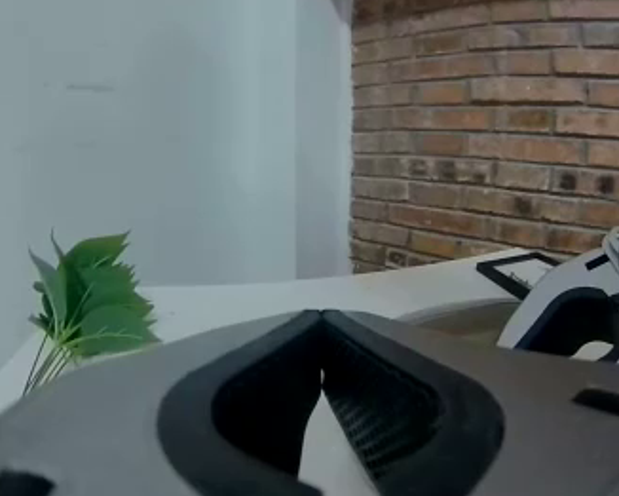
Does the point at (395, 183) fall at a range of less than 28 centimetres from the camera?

nope

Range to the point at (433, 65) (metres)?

0.525 metres

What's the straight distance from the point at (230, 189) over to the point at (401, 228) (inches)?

17.1 inches

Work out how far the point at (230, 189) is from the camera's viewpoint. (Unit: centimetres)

66.5 centimetres

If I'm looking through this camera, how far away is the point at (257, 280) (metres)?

0.794 metres

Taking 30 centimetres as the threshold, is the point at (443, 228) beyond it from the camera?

yep

